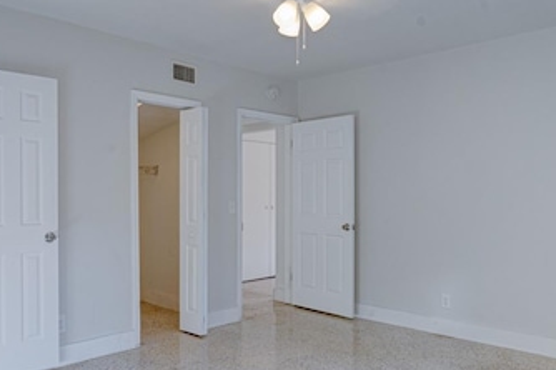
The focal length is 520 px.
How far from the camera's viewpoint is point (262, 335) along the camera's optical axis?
4.63 m

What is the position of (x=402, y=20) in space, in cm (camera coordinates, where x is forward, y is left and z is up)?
(395, -91, 121)

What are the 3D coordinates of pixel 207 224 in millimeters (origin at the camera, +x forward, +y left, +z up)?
(4732, 658, -362)

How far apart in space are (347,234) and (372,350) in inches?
52.6

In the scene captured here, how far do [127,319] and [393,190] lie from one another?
2.74m

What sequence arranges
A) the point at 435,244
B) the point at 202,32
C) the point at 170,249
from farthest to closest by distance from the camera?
1. the point at 170,249
2. the point at 435,244
3. the point at 202,32

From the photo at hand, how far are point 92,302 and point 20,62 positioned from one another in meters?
1.85

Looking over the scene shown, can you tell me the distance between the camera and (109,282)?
4.04 m

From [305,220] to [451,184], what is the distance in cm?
159

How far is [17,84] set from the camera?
11.2 ft

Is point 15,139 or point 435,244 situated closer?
point 15,139

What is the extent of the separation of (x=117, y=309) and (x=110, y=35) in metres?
2.19

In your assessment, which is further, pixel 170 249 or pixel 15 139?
pixel 170 249

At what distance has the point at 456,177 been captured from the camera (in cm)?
473

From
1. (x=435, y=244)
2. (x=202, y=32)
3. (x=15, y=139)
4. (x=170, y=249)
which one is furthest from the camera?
(x=170, y=249)

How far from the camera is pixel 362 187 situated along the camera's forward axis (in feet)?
17.6

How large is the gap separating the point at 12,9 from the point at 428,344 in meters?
4.13

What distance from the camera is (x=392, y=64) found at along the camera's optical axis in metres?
5.13

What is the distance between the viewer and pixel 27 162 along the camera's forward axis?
11.4 feet

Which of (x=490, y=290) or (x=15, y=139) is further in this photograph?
(x=490, y=290)

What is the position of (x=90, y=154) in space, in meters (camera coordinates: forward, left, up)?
(3.94, 1.46, 0.24)

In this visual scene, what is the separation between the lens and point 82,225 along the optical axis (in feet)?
12.7

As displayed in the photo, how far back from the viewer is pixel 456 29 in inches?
164
